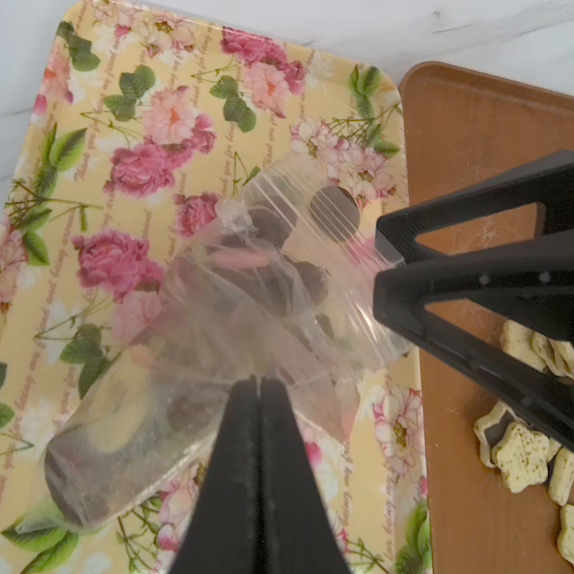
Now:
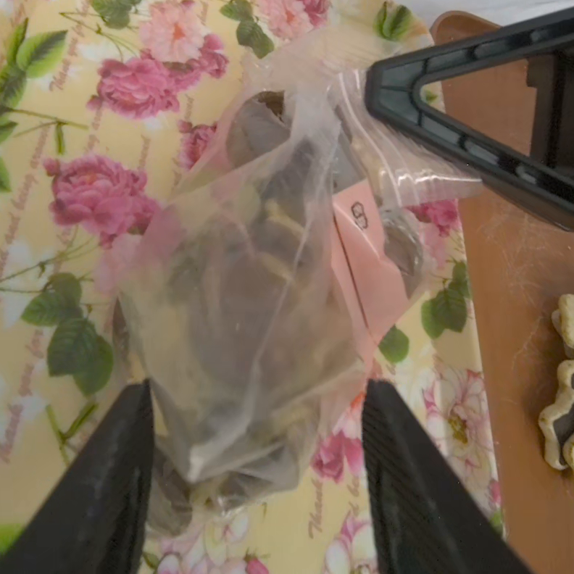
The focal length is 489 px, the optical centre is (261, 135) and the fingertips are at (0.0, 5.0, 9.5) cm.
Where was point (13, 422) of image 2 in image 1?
[56, 432]
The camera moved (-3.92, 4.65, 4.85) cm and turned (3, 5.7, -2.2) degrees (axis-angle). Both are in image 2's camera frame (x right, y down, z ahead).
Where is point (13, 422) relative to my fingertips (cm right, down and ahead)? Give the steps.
Same point in image 1: (56, 432)
Lens distortion: small, but non-square pixels can throw off triangulation
Estimated depth ≈ 14.3 cm
Right of the camera ≈ -7.3 cm
Down from the camera ≈ 7.9 cm
From the fingertips = (right, down, depth) − fingertips = (-7.3, 7.9, 14.3) − (0.0, 5.0, 9.5) = (-7.3, 2.9, 4.8) cm
If I closed now, would that point be between the fingertips? no
